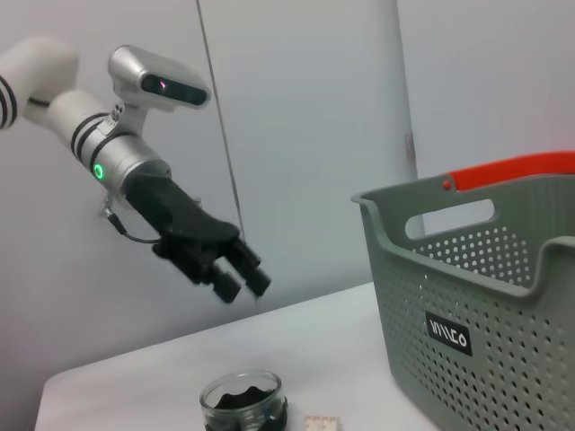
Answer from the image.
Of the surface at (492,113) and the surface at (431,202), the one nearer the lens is the surface at (431,202).
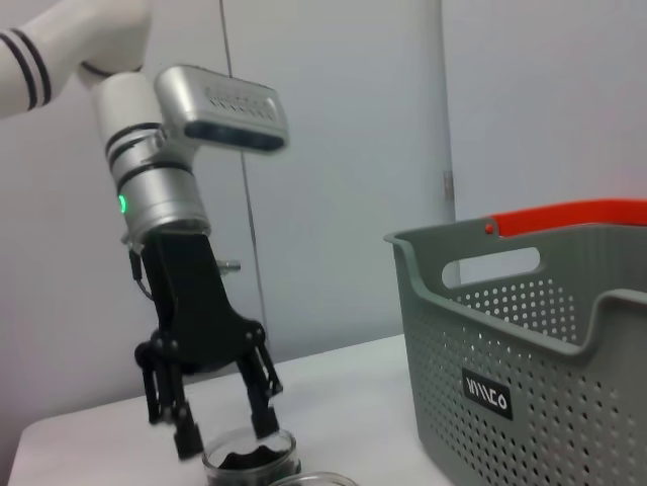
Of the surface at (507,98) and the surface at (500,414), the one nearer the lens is the surface at (500,414).
